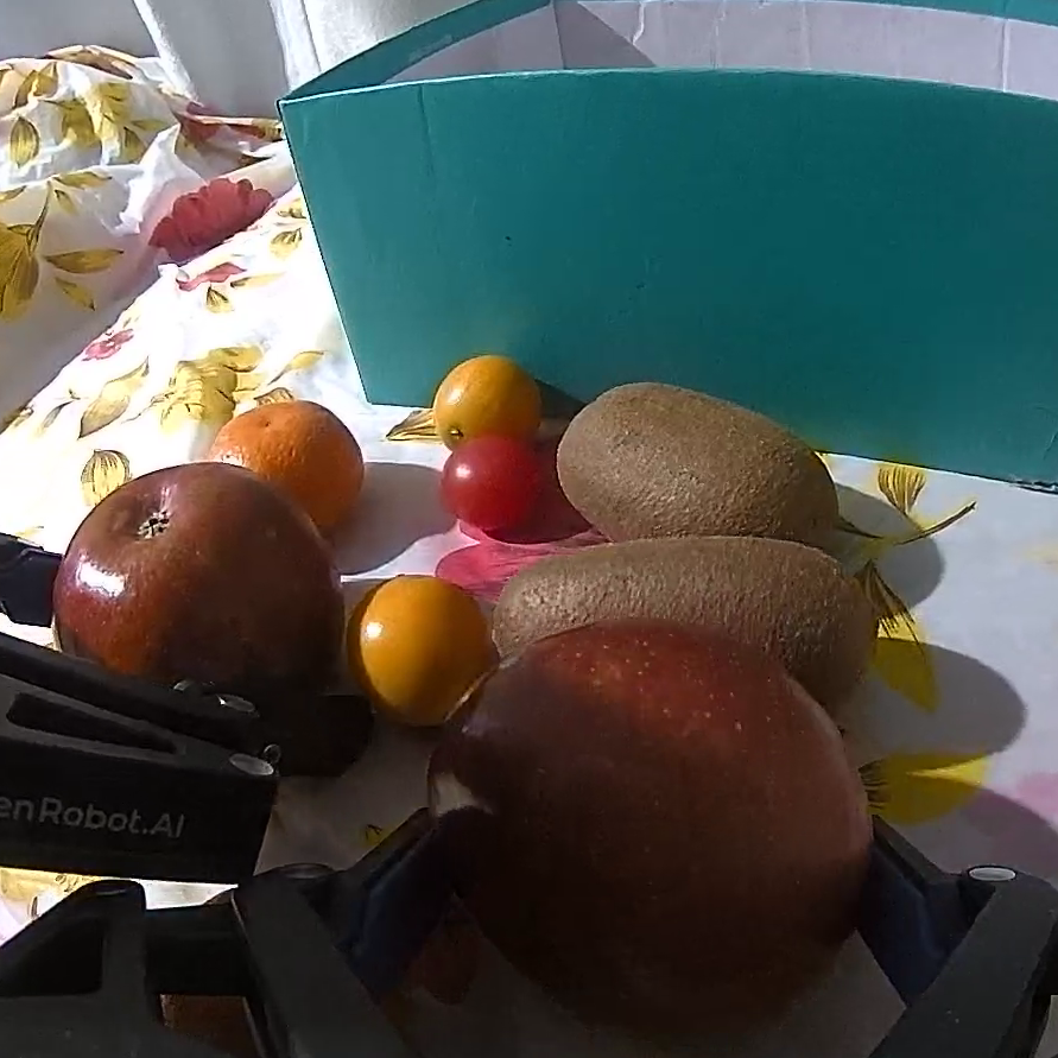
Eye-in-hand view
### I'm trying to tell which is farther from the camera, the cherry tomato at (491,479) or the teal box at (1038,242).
cherry tomato

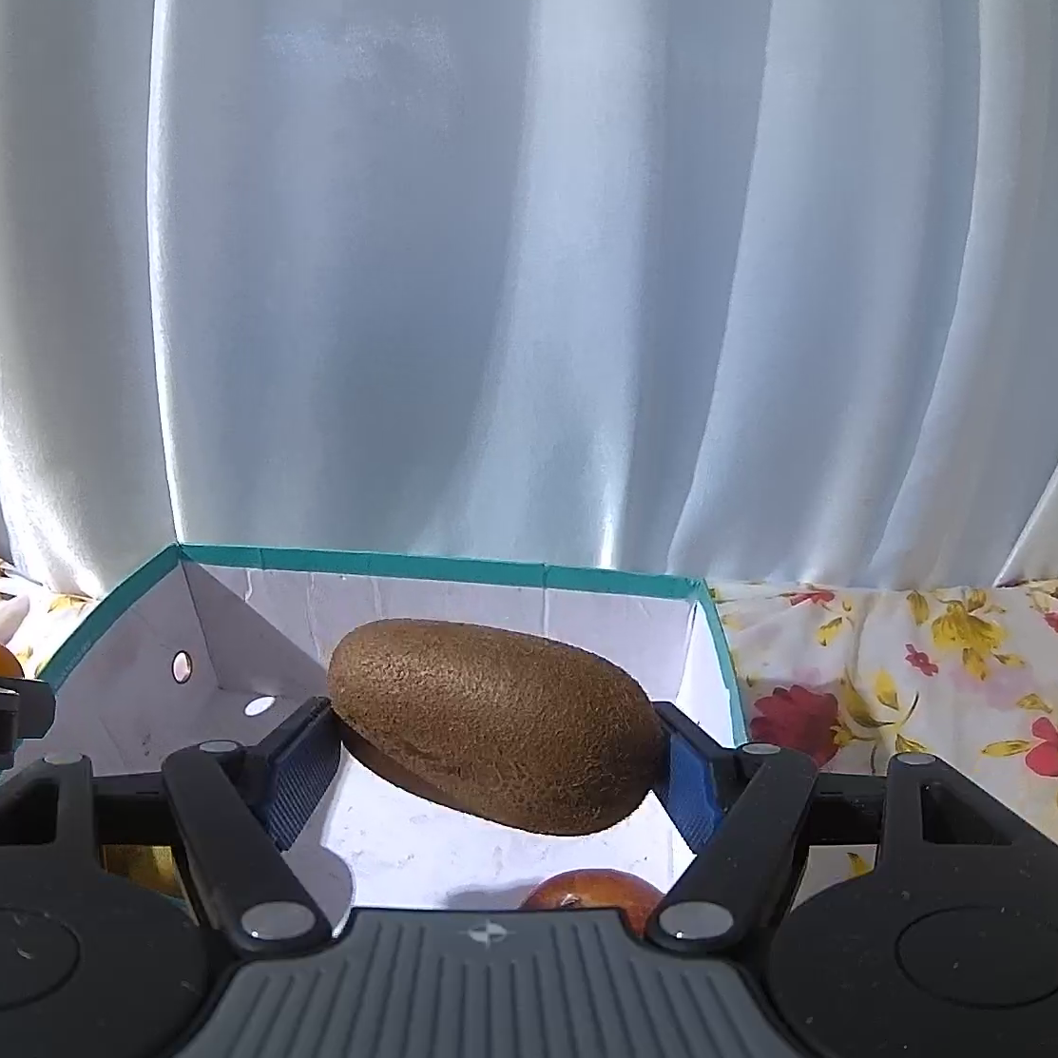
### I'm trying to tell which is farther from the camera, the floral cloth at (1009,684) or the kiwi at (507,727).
floral cloth

